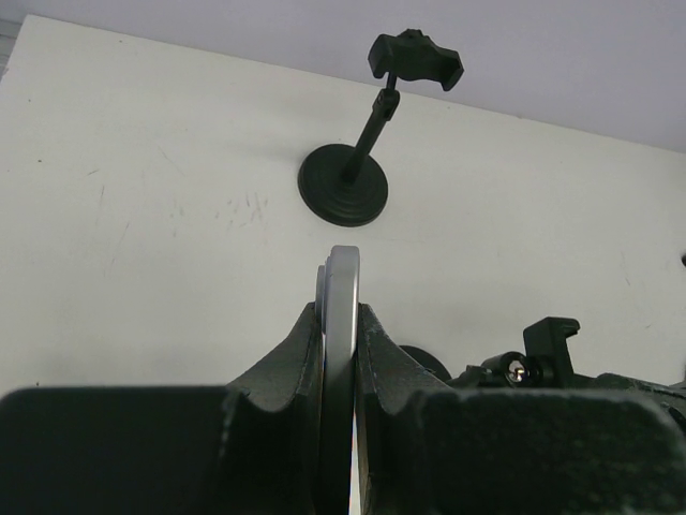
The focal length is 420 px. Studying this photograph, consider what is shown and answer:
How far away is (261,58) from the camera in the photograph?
56.4 centimetres

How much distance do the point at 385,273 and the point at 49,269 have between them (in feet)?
1.094

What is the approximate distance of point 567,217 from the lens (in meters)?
0.621

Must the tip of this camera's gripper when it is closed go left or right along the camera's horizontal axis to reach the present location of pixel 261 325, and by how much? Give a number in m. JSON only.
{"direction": "left", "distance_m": 0.082}

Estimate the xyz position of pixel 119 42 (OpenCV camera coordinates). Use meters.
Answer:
(-0.277, -0.271, 0.509)

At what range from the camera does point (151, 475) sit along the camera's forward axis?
0.098 feet

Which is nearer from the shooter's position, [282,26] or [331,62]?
[282,26]

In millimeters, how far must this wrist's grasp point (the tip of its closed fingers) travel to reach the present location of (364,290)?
320

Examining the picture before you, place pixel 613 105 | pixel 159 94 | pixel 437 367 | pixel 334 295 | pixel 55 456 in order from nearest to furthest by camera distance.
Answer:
pixel 55 456, pixel 334 295, pixel 437 367, pixel 159 94, pixel 613 105

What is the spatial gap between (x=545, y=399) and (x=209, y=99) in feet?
1.827

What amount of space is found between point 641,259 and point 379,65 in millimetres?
544

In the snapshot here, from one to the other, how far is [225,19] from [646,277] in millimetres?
685

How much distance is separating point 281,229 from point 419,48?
23.1 centimetres

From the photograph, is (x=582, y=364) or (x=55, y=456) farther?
(x=582, y=364)

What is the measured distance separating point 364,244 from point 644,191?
540 millimetres

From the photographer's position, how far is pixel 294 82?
0.569 meters

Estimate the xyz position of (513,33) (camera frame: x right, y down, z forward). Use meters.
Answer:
(0.226, -0.308, 0.557)

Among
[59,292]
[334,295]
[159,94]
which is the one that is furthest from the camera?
[159,94]

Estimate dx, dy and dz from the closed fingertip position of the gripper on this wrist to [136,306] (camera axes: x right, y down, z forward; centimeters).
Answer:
(-19.3, 2.2, 24.0)

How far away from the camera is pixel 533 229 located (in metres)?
0.590

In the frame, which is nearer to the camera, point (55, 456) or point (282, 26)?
point (55, 456)

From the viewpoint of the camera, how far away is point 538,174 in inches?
25.32

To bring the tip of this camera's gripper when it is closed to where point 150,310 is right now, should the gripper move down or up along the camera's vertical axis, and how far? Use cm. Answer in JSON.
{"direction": "down", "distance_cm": 2.6}

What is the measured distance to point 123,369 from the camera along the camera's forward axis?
14.34 inches

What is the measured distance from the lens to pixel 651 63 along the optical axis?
2.015ft

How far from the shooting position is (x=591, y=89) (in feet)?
2.141

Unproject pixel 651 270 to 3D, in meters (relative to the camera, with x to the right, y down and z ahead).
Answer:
(0.461, 0.010, 0.627)
